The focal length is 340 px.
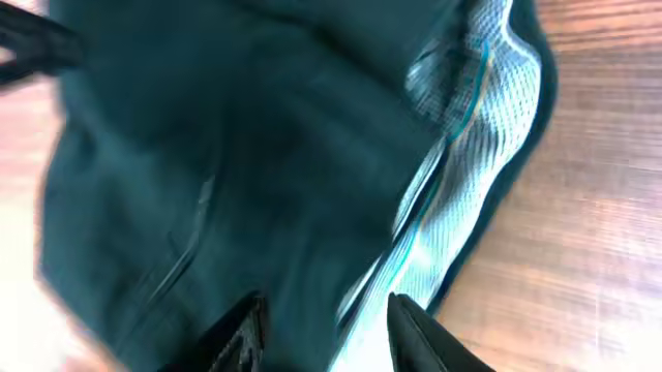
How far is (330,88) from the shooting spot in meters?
0.160

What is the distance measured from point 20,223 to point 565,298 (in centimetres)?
42.9

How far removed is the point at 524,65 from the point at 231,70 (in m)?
0.141

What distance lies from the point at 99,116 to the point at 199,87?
3.87 inches

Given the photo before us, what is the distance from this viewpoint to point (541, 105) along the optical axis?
0.127 metres

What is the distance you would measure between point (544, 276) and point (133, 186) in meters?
0.247

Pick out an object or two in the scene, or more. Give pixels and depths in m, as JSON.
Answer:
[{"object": "dark cloth", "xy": [207, 155], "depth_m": 0.200}]

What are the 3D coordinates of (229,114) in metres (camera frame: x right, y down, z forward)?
(-0.055, -0.040, 0.188)

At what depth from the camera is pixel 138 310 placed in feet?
0.822

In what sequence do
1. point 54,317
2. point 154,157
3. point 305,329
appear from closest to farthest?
point 305,329 < point 154,157 < point 54,317

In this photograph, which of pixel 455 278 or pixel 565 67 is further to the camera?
pixel 455 278

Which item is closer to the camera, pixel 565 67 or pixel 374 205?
pixel 565 67

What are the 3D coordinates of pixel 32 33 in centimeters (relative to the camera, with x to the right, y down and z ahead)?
(-11.4, -5.8, 12.8)

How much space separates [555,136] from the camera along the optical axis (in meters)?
0.128

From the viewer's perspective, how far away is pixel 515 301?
0.465 feet

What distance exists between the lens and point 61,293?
0.294m

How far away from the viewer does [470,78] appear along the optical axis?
0.133 m

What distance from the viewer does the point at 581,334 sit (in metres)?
0.133
